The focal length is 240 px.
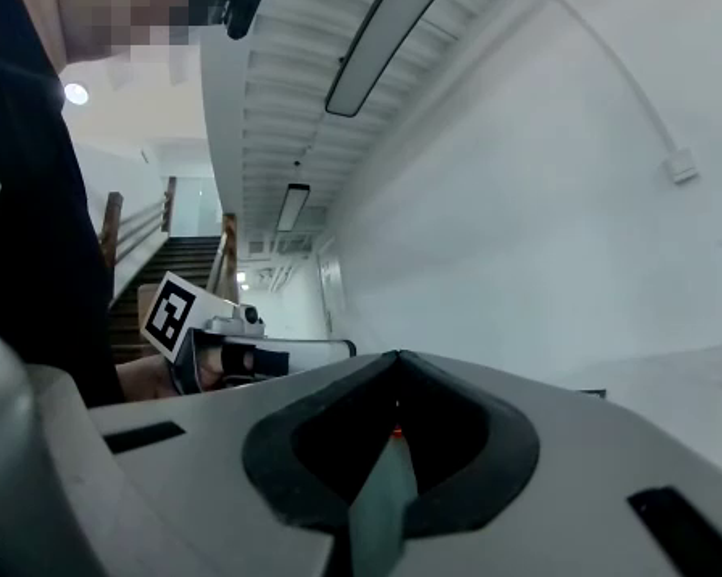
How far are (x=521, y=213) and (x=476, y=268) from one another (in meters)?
0.394

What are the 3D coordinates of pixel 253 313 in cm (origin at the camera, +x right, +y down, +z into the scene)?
(-11.8, 3.0, 26.8)

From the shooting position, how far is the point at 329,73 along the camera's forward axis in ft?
3.999

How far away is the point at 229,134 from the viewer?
4.682ft

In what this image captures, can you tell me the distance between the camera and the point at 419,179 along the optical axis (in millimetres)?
1496

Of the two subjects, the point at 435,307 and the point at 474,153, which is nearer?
the point at 474,153

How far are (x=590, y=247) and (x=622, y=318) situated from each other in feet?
0.939

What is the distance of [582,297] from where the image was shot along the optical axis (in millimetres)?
705

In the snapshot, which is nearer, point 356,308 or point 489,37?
point 489,37

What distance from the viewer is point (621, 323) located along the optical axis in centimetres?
57.9

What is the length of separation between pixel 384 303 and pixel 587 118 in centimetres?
201.0

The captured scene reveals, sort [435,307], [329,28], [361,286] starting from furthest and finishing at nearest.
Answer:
1. [361,286]
2. [435,307]
3. [329,28]

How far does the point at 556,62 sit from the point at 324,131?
1820 millimetres

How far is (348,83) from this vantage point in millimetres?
969

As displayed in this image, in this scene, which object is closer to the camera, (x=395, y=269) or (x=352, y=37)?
(x=352, y=37)

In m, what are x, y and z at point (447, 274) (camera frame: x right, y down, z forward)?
(0.522, -0.073, 1.422)

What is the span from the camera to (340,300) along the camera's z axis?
11.743ft

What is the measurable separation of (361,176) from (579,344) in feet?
7.592

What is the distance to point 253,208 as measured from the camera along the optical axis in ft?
10.939

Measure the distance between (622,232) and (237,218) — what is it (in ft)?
12.121

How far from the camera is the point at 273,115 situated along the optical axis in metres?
1.586

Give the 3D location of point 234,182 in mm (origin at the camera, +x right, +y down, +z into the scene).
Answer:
(-1285, -980, 2168)

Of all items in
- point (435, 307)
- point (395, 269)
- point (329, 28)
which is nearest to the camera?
point (329, 28)
